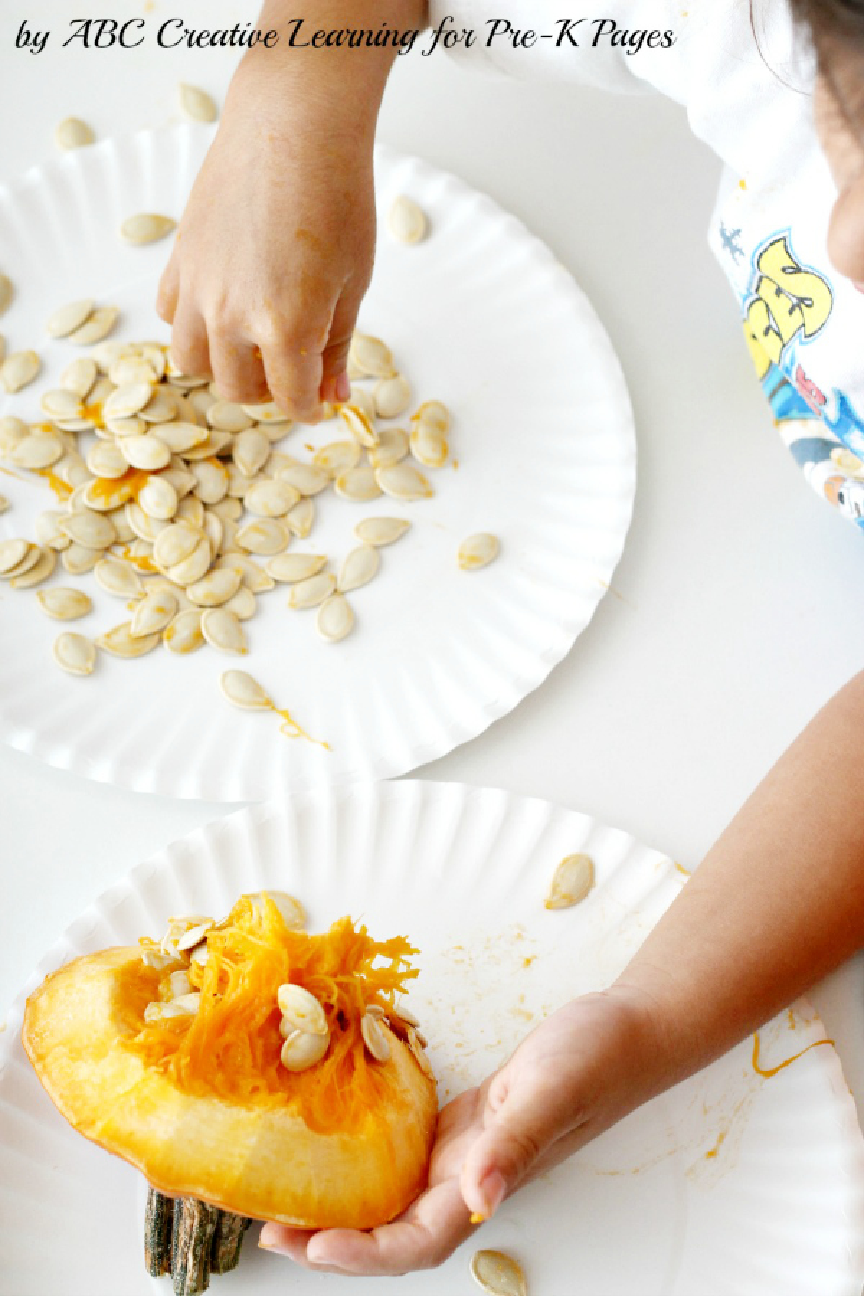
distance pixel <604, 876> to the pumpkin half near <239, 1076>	16.6 cm
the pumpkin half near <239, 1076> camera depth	50.9 cm
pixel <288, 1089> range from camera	51.3 cm
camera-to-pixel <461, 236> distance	74.8 cm
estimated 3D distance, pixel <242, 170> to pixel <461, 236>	15.1 cm
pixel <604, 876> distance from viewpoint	61.1 cm
